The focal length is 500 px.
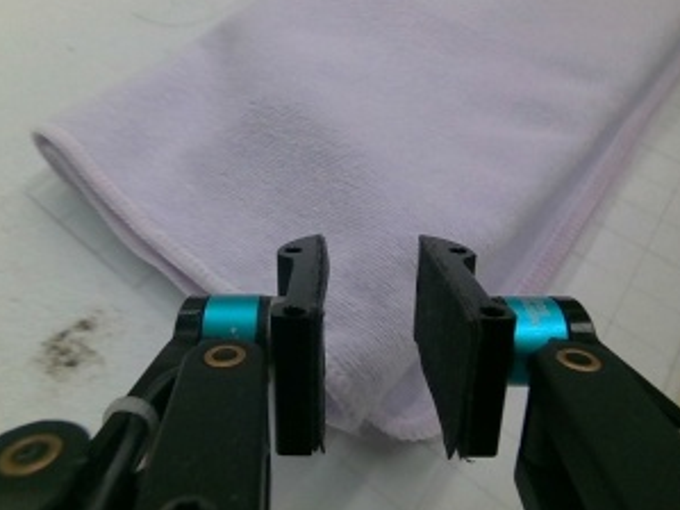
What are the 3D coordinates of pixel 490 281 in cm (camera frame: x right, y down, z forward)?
(5.5, 1.0, 18.4)

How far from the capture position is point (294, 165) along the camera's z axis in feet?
0.670

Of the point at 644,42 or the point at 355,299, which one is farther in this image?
the point at 644,42

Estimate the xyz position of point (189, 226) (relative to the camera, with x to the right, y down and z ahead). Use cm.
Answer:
(-5.7, -1.1, 18.4)

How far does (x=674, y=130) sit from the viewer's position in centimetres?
24.0

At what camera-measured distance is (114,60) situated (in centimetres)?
25.0

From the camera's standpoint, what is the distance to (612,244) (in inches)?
7.89

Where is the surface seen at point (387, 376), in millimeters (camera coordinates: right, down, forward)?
(15, 38, 153)

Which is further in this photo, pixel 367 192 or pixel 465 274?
pixel 367 192

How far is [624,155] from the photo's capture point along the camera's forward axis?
0.228 m

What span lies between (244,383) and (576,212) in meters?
0.182

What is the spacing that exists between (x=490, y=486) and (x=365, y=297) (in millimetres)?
69

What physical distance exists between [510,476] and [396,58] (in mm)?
195

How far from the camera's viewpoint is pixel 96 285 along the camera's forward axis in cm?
17.7

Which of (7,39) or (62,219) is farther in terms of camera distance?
(7,39)

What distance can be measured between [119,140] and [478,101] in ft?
0.531

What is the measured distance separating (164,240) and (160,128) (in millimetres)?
62

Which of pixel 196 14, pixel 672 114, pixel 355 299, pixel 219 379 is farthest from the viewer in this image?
pixel 196 14

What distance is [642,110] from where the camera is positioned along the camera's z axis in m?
0.245

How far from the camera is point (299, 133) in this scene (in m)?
0.213

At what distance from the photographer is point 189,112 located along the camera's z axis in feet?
0.715

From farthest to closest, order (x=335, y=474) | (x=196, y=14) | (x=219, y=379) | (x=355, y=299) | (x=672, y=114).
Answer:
(x=196, y=14) → (x=672, y=114) → (x=355, y=299) → (x=335, y=474) → (x=219, y=379)

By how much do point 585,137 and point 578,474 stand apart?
0.197 meters
